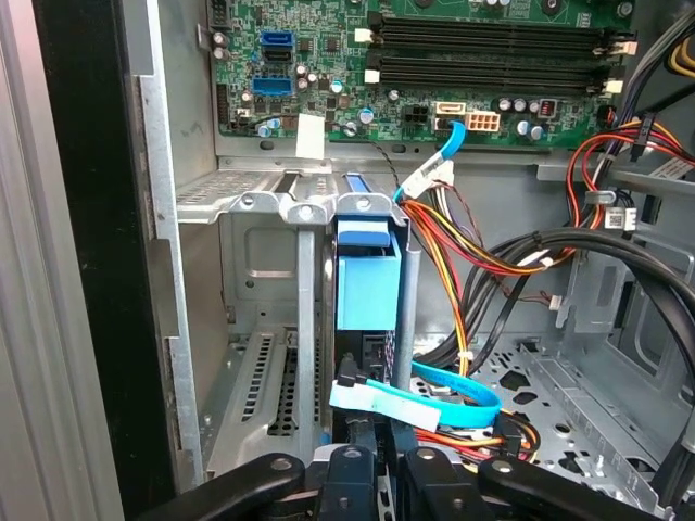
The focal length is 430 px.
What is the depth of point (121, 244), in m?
0.119
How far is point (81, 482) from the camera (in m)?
0.357
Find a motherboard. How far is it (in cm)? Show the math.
Pixel: (527, 71)
Edges: (213, 74), (622, 74)
Size in the image = 622 - 213 = 409 px
Physical size: about 23.6 cm
Distance = focal length * physical size / size in the image = 430 * 23.6 / 409 = 24.8 cm
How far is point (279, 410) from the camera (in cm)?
22.4
